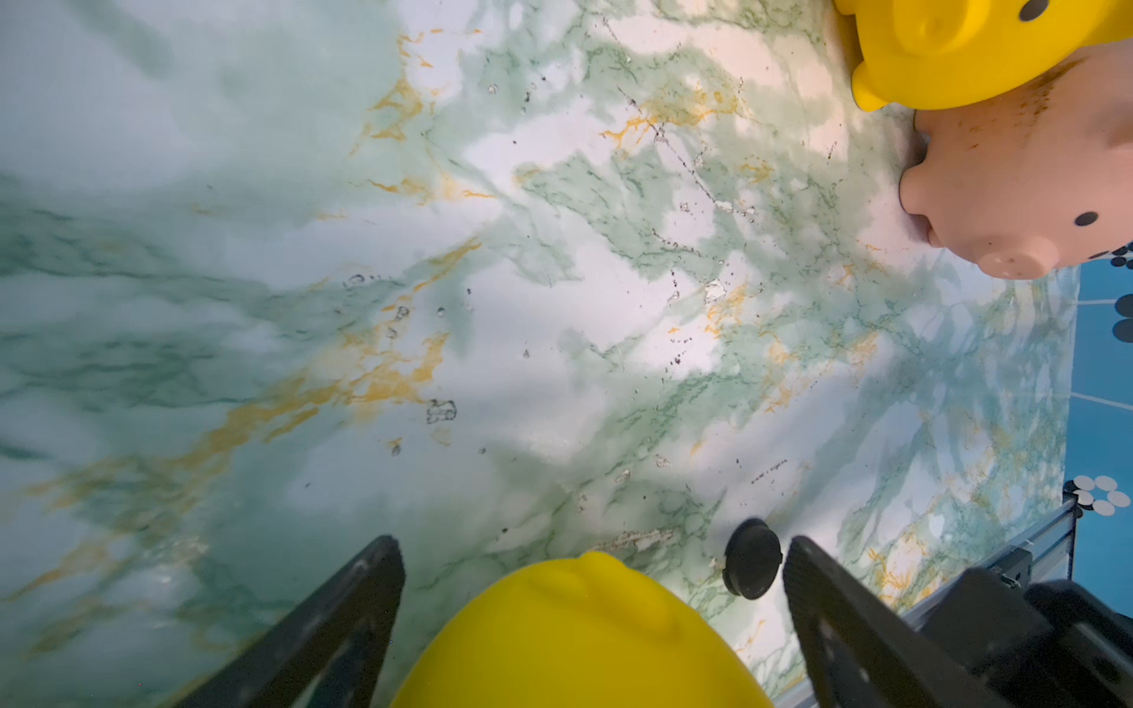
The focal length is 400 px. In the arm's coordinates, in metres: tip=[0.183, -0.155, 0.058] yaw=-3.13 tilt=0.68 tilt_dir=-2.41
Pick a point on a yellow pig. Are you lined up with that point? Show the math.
Yellow pig: at (950, 52)
Going straight down, the gripper lands at: (512, 486)
Error right in the picture ≈ 0.176 m
Error up in the picture ≈ 0.159 m
Picture right, in the arm's axes = (cos(yaw), sin(yaw)) = (cos(-3.13), sin(-3.13)) = (-1.000, -0.012)
Picture up, in the arm's axes = (-sin(yaw), cos(yaw)) = (0.012, -1.000)
Move = error right × picture right + error up × picture up = 0.176 × (-1.000, -0.012) + 0.159 × (0.012, -1.000) = (-0.174, -0.161) m
Target = tip + move = (0.183, -0.155) + (-0.174, -0.161) = (0.009, -0.316) m
Length of the move = √((-0.174)² + (-0.161)²) = 0.237 m
Lined up (within 0.02 m)? 0.237 ≥ 0.02, so no
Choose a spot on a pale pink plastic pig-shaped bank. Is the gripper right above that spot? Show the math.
Pale pink plastic pig-shaped bank: at (1021, 185)
Going straight down, the gripper lands at: (512, 486)
Error right in the picture ≈ 0.247 m
Error up in the picture ≈ 0.115 m
Picture right, in the arm's axes = (cos(yaw), sin(yaw)) = (cos(-3.13), sin(-3.13)) = (-1.000, -0.012)
Picture up, in the arm's axes = (-sin(yaw), cos(yaw)) = (0.012, -1.000)
Move = error right × picture right + error up × picture up = 0.247 × (-1.000, -0.012) + 0.115 × (0.012, -1.000) = (-0.246, -0.118) m
Target = tip + move = (0.183, -0.155) + (-0.246, -0.118) = (-0.063, -0.273) m
Length of the move = √((-0.246)² + (-0.118)²) = 0.273 m
Lined up (within 0.02 m)? 0.273 ≥ 0.02, so no
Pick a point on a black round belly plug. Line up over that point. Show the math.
Black round belly plug: at (753, 554)
Going straight down, the gripper lands at: (512, 486)
Error right in the picture ≈ 0.120 m
Error up in the picture ≈ -0.055 m
Picture right, in the arm's axes = (cos(yaw), sin(yaw)) = (cos(-3.13), sin(-3.13)) = (-1.000, -0.012)
Picture up, in the arm's axes = (-sin(yaw), cos(yaw)) = (0.012, -1.000)
Move = error right × picture right + error up × picture up = 0.120 × (-1.000, -0.012) + (-0.055) × (0.012, -1.000) = (-0.121, 0.054) m
Target = tip + move = (0.183, -0.155) + (-0.121, 0.054) = (0.062, -0.101) m
Length of the move = √((-0.121)² + 0.054²) = 0.133 m
Lined up to begin with (within 0.02 m)? 0.133 ≥ 0.02, so no
